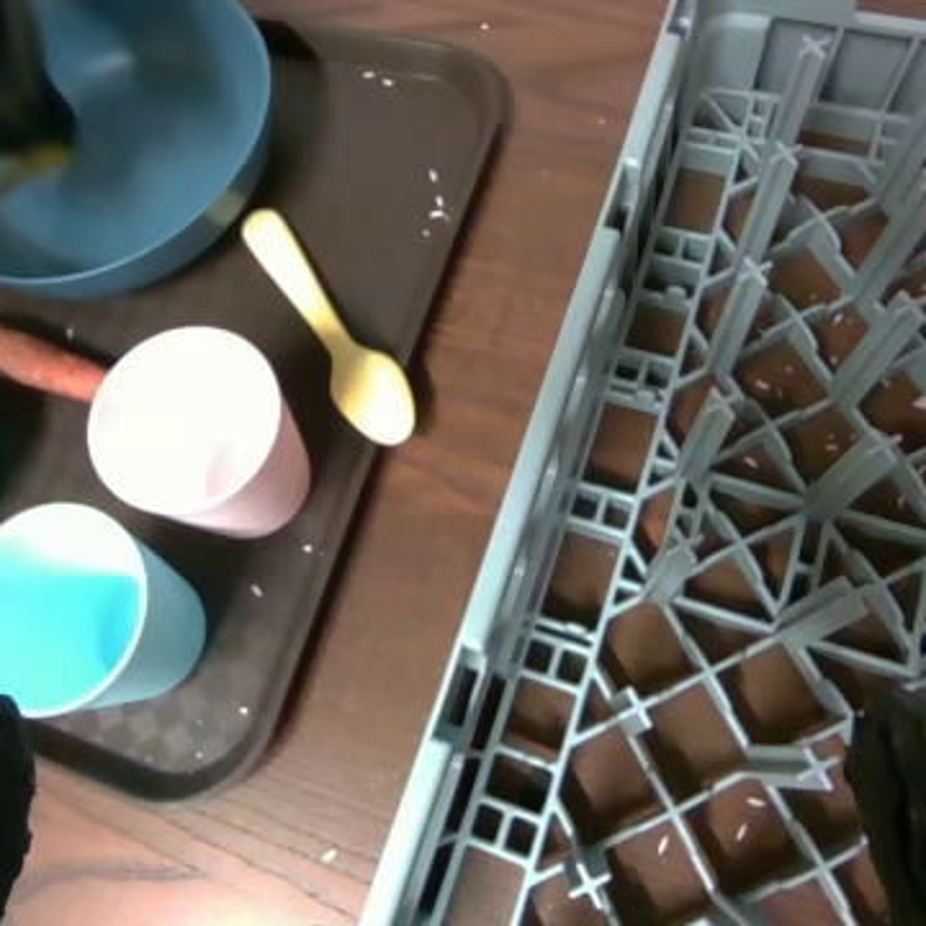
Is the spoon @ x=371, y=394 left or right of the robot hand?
Hmm, left.
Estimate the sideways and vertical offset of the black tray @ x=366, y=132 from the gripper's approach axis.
Shift 0.03 meters left and 0.04 meters up.
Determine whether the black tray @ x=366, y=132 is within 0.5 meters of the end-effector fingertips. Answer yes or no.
Yes.
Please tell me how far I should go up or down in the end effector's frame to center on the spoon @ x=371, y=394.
Move the gripper 0.06 meters down.
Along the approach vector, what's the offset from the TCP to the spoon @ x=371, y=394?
About 0.29 meters.
